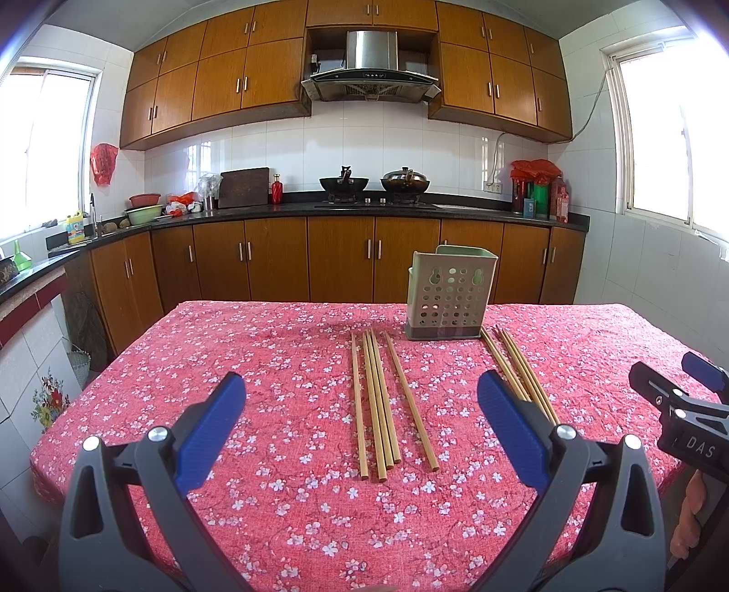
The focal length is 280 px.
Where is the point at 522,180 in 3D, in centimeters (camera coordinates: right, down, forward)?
(125.6, -92.3, 180.5)

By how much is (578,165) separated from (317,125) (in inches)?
80.10

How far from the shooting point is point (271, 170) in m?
1.918

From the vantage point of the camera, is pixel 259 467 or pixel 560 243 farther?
pixel 560 243

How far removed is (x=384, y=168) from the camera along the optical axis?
6.349 feet

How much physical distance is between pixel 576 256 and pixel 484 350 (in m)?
1.845

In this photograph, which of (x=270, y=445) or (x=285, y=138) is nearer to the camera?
(x=270, y=445)

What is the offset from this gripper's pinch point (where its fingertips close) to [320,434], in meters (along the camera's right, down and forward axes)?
(-0.043, 0.104, 0.126)

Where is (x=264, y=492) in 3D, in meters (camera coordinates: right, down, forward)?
(-0.083, 0.165, 0.185)

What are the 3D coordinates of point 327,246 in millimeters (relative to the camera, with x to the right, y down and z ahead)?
(-202, -292, 1567)

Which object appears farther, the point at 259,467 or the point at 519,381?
the point at 519,381

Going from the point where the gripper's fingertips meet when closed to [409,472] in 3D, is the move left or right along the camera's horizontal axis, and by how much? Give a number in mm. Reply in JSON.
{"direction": "right", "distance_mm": 42}

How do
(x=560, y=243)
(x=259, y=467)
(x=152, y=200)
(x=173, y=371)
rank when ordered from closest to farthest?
1. (x=259, y=467)
2. (x=173, y=371)
3. (x=560, y=243)
4. (x=152, y=200)

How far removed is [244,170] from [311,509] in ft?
7.282

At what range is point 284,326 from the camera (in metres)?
0.465

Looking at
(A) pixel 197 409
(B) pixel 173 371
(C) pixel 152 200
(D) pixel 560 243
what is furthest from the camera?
(C) pixel 152 200

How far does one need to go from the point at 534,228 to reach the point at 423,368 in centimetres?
164.2

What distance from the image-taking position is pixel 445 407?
29.4cm

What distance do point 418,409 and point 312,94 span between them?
2.036 metres

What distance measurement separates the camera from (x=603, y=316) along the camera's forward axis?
52.4 centimetres

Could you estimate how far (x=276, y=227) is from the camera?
4.979 ft

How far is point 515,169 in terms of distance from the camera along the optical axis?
1.830 meters

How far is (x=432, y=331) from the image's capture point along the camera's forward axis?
0.442 meters

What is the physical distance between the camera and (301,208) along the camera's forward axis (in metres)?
1.562

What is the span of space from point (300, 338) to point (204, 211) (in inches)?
76.11

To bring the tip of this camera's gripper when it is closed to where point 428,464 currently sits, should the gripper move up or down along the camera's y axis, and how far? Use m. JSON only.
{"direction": "down", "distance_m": 0.120}

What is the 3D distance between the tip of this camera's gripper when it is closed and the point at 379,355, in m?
0.276
